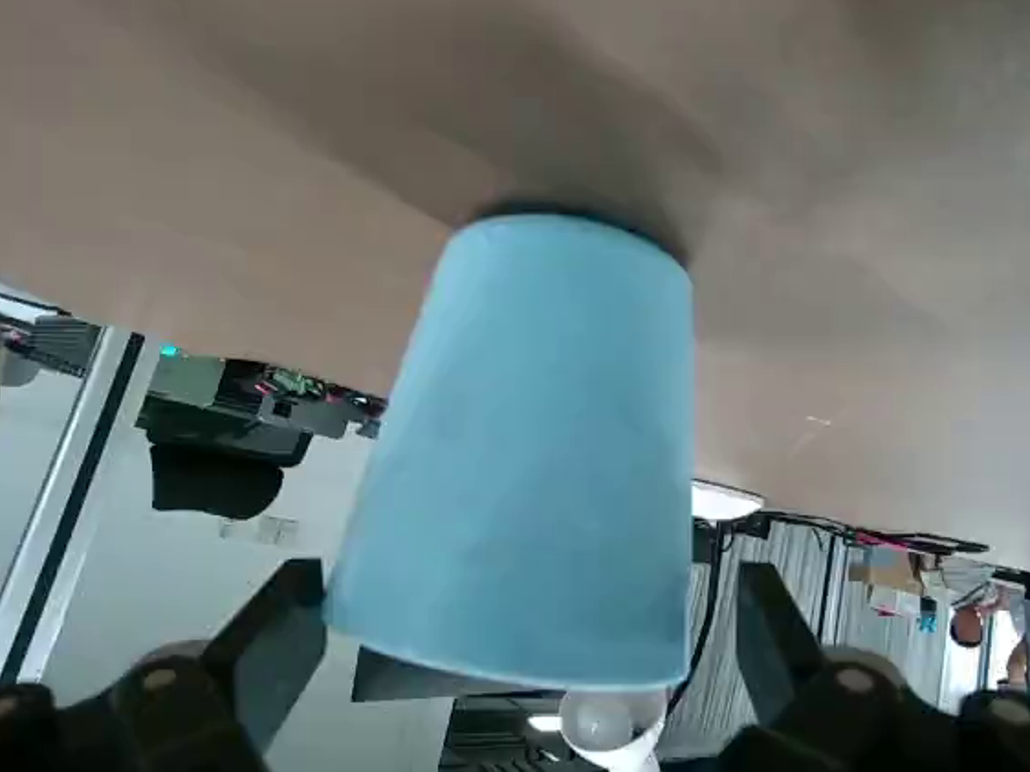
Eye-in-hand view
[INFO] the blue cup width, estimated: 6.2 cm
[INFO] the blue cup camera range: 11.4 cm
